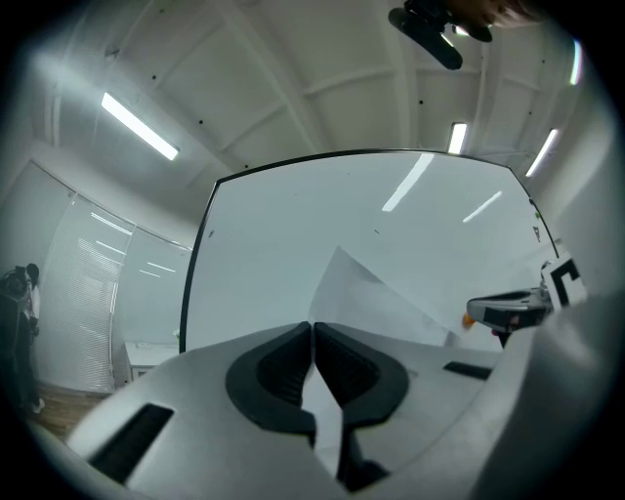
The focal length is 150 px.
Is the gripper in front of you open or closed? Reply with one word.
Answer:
Closed
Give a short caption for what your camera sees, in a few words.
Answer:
Gripper facing a large whiteboard
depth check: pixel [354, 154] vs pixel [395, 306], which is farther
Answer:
Pixel [354, 154].
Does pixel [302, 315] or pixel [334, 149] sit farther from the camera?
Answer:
Pixel [334, 149].
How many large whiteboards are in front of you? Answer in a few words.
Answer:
One whiteboard
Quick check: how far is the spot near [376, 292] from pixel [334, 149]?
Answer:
2.921 m.
